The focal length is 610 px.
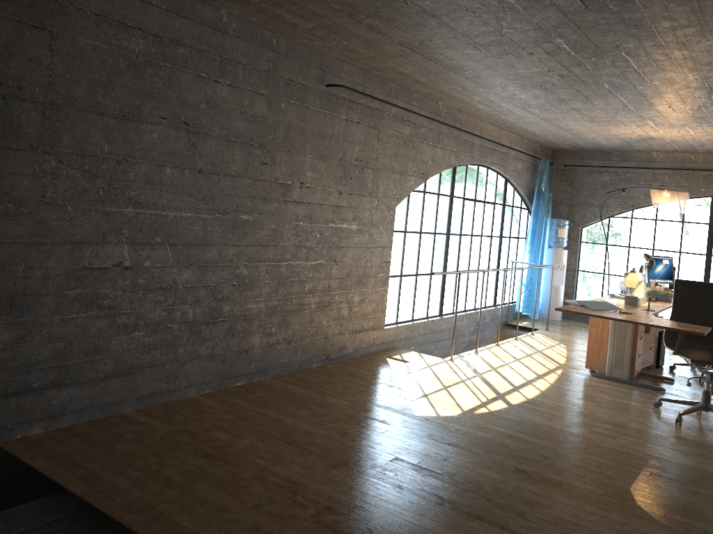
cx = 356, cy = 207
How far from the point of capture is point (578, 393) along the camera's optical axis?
497cm

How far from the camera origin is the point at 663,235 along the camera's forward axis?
22.1 m

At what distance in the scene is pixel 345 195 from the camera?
17.1ft

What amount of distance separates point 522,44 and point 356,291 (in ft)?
8.29

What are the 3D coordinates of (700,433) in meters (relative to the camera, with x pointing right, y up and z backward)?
(2.37, -1.56, -4.24)

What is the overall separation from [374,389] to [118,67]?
282 cm

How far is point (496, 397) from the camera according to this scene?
15.3ft

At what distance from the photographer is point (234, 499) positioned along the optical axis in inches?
106

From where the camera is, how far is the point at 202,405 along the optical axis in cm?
386

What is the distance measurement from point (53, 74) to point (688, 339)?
189 inches

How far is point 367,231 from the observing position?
552cm

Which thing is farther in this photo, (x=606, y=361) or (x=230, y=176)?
(x=606, y=361)

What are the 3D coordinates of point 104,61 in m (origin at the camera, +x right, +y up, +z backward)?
(-1.37, 0.79, -3.34)

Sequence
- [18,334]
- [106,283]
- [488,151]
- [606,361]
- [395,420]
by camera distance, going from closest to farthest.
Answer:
[18,334] → [106,283] → [395,420] → [606,361] → [488,151]

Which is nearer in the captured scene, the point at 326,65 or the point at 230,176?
the point at 230,176

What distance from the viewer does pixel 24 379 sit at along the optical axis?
10.2 ft

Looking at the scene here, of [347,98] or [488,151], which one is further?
[488,151]

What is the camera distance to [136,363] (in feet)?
12.0

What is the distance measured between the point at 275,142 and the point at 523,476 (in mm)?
2696

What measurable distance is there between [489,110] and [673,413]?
11.1 ft

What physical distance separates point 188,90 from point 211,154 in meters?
0.43

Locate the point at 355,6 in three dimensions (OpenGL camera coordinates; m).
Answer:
(-0.01, 1.19, -3.65)

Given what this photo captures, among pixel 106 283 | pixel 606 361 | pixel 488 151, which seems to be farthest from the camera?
pixel 488 151
